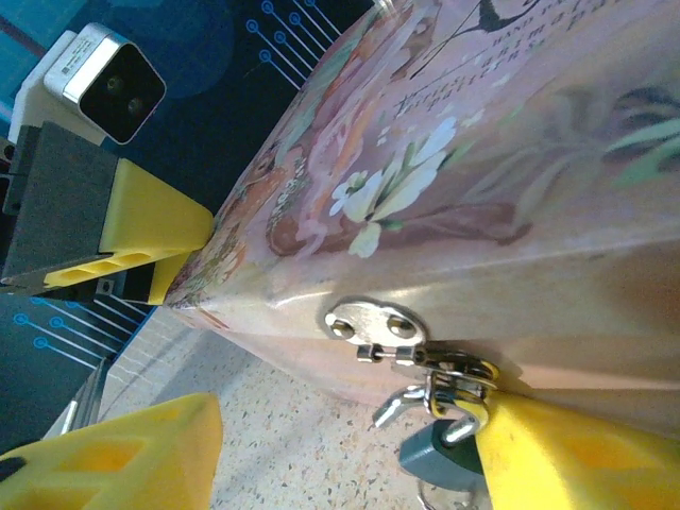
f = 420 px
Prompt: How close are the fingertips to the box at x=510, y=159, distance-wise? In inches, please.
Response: 2.5 inches

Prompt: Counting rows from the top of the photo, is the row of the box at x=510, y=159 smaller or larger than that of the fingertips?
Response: smaller

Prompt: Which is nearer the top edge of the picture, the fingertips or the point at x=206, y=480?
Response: the fingertips

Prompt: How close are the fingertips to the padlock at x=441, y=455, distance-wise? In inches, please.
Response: 1.0 inches

